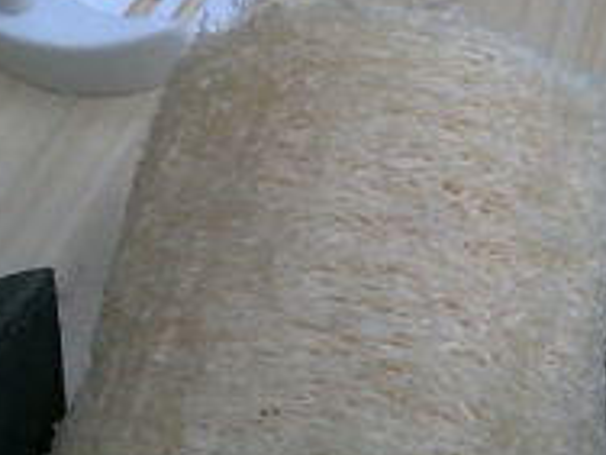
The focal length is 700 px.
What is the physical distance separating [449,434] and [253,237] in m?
0.03

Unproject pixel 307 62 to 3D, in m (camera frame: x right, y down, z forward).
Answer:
(0.000, -0.018, 0.079)

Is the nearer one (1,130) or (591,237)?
(591,237)

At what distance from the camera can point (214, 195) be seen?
76mm

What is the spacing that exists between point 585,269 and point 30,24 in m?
0.11

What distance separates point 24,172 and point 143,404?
8.7 centimetres

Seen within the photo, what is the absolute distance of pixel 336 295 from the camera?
0.07 meters

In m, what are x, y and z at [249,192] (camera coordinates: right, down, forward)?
(-0.006, -0.004, 0.074)

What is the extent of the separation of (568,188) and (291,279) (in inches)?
1.26

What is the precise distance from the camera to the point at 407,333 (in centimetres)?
6.6

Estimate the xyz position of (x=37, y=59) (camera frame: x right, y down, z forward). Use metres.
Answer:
(-0.052, -0.033, 0.135)

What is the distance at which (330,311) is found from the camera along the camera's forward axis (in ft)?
0.22

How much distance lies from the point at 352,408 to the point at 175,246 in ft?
0.08

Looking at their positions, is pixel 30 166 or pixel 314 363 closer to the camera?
pixel 314 363

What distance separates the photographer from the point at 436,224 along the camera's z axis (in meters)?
0.07

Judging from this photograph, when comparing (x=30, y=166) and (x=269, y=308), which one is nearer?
(x=269, y=308)

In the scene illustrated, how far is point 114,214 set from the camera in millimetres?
133

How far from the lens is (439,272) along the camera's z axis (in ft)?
0.23

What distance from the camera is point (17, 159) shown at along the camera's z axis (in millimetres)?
137

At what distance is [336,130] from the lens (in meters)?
0.07

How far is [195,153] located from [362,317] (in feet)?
0.10
